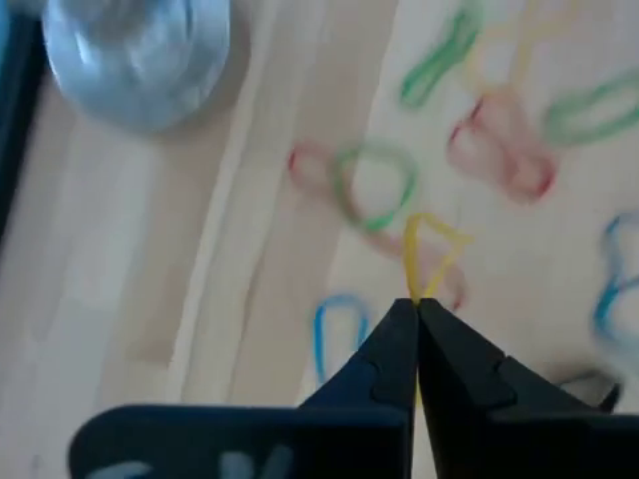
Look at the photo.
What's the depth to the point at column 579, row 116 (centimetres)? Use a full sentence.
Relative to the camera, the point at column 579, row 116 sits at a depth of 26.4 cm.
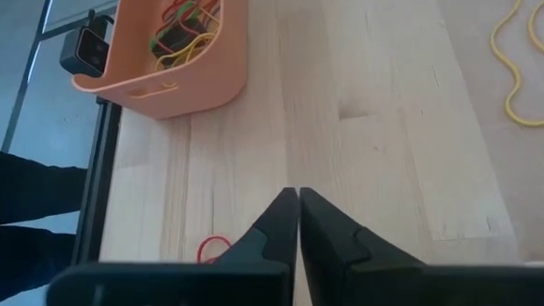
What's the depth to the point at column 466, row 227 (centimetres)? Use a full sentence.
Relative to the camera, the point at column 466, row 227 sits at a depth of 19.5 cm.
